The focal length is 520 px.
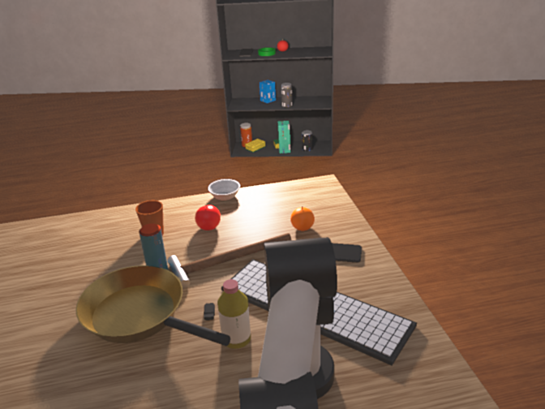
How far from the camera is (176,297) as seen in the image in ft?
3.980

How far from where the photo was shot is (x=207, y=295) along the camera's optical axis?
1.244 m

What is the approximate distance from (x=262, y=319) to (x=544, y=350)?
4.057 feet

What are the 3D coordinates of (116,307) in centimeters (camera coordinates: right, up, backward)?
(-36.6, -24.2, -121.5)

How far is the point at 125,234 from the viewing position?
58.51 inches

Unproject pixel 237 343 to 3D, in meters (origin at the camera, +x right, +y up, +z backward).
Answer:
(-0.074, -0.290, -1.089)

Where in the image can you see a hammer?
[218,258]

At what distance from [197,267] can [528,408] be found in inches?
45.87

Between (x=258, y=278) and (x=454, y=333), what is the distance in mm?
1041

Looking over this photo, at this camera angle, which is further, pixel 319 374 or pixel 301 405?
pixel 319 374

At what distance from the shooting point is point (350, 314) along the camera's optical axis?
1145 mm

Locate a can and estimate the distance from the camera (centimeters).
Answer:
(153,246), 125.9 centimeters

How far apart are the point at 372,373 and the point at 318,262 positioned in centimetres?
33.6

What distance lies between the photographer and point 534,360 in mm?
1838

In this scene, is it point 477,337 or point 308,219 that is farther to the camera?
point 477,337

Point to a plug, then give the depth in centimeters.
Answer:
[209,312], 117.6 centimeters

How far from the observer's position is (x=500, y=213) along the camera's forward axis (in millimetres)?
2641

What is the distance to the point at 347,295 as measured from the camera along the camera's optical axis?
47.34 inches

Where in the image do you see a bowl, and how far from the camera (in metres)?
(224, 189), 1.670 metres

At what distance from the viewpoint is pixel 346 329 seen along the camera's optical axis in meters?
1.108

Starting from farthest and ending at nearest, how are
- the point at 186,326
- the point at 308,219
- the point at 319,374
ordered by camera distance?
the point at 308,219
the point at 186,326
the point at 319,374
